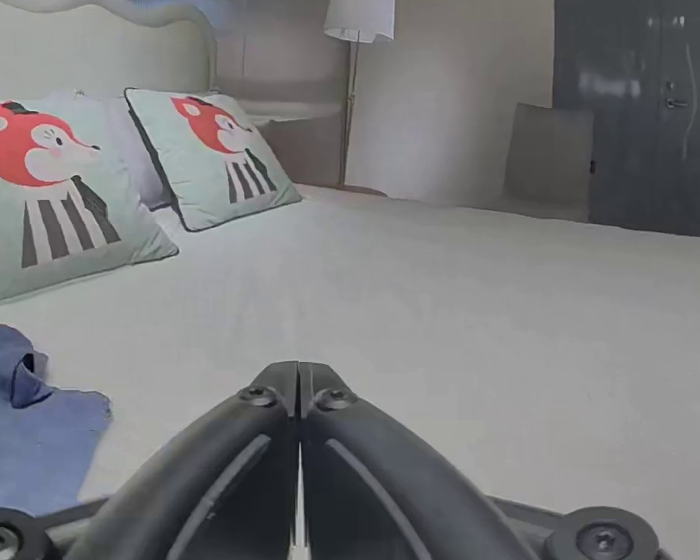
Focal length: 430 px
Between the surface at x=451, y=193 and the surface at x=424, y=219, the one closer to the camera is the surface at x=424, y=219.
The z-distance from the camera to the surface at x=372, y=249 is 0.89 m.
The depth of the surface at x=47, y=246 is 0.56 m.
The distance separating the surface at x=372, y=249 and the surface at x=405, y=125 is roughly 2.07 m.
The surface at x=366, y=71 lies at roughly 2.66 m from the camera.
